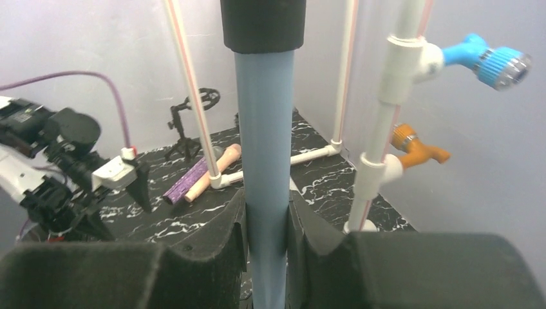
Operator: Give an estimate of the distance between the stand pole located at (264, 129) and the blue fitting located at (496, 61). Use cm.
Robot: I'd say 30.3 centimeters.
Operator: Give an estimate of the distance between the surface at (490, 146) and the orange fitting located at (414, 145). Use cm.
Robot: I'd say 14.9 centimeters.
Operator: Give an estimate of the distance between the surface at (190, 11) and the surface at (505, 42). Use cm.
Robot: I'd say 75.0 centimeters.
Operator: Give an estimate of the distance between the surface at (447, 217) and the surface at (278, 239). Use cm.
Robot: I'd say 57.1 centimeters.
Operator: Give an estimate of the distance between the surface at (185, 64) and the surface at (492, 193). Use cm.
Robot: I'd say 59.8 centimeters.
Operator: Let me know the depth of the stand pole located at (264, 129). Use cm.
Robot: Its depth is about 9.4 centimeters.
